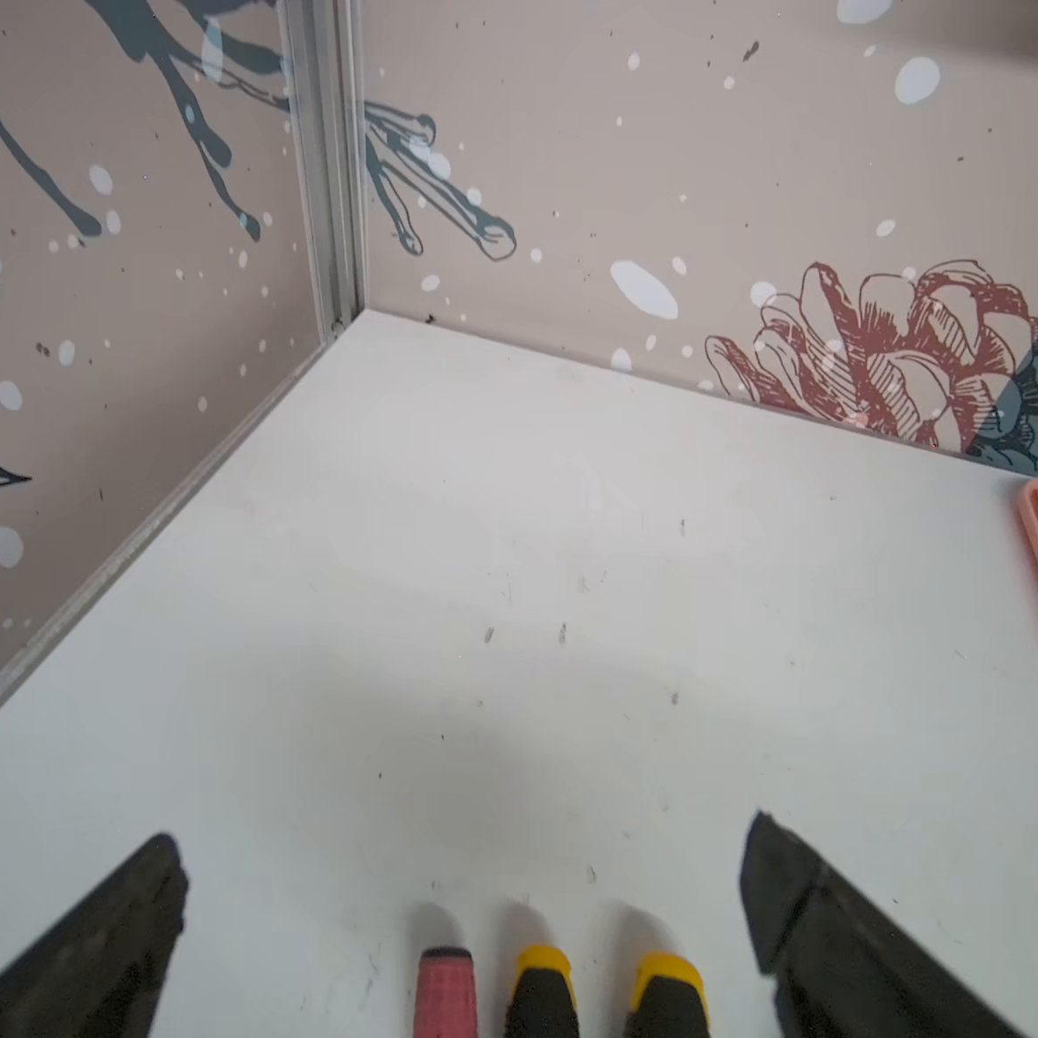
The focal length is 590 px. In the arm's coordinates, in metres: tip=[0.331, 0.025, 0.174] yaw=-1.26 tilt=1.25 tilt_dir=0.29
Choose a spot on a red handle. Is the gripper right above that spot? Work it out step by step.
Red handle: at (446, 1000)
Spot straight below the gripper: (432, 1007)
Offset right in the picture ≈ 0.005 m
Offset up in the picture ≈ 0.002 m
Picture right, in the arm's axes = (cos(yaw), sin(yaw)) = (cos(-1.26), sin(-1.26)) = (0.306, -0.952)
Picture up, in the arm's axes = (-sin(yaw), cos(yaw)) = (0.952, 0.306)
Move = offset right × picture right + offset up × picture up = 0.005 × (0.306, -0.952) + 0.002 × (0.952, 0.306) = (0.003, -0.004) m
New position = tip + move = (0.331, 0.025) + (0.003, -0.004) = (0.334, 0.021) m
Distance to move = √(0.003² + (-0.004)²) = 0.005 m
Lined up (within 0.02 m)? 0.005 < 0.02, so yes
